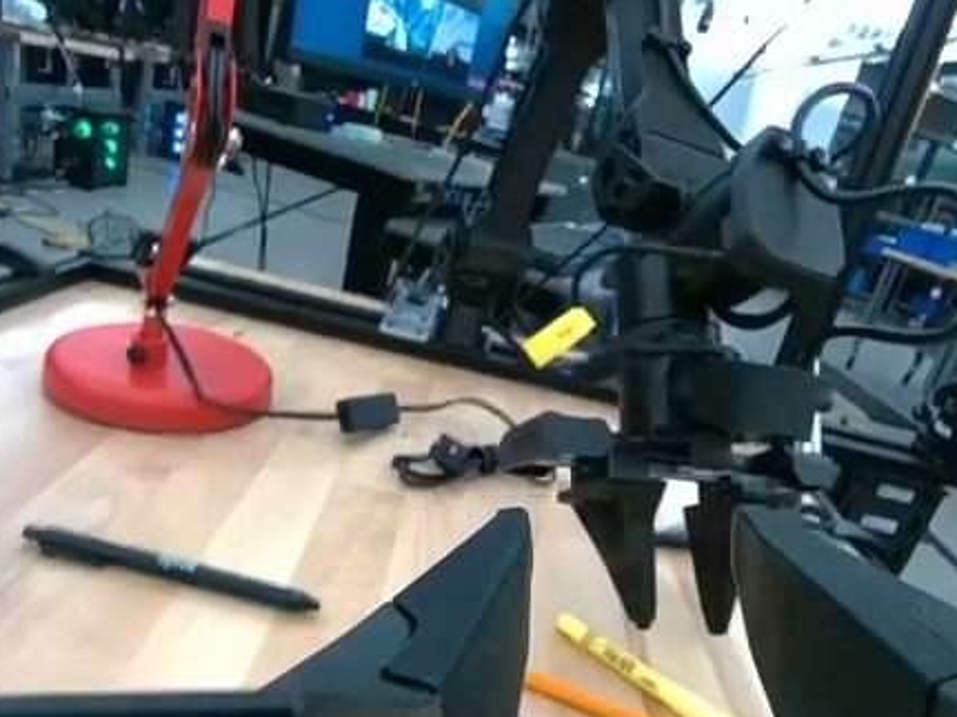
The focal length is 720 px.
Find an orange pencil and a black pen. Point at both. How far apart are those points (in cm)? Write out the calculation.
Orange pencil: pixel (545, 684), depth ~ 35.6 cm
Black pen: pixel (72, 544), depth ~ 35.1 cm
Offset in the image plane ~ 24.3 cm
Depth offset = 35.6 - 35.1 = 0.5 cm
Distance = sqrt(offset in the image plane**2 + depth offset**2) = sqrt(24.3**2 + 0.5**2) = 24.3 cm
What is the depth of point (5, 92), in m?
4.260
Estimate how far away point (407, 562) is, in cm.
42.2
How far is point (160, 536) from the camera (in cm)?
38.2
